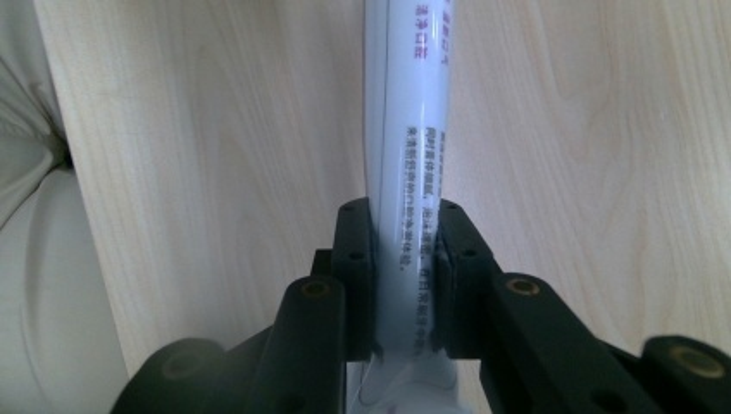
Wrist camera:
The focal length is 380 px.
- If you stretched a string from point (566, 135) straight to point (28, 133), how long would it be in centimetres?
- ~35.5 cm
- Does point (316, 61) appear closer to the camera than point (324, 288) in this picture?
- No.
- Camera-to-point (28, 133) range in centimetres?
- The depth is 27.1 cm.
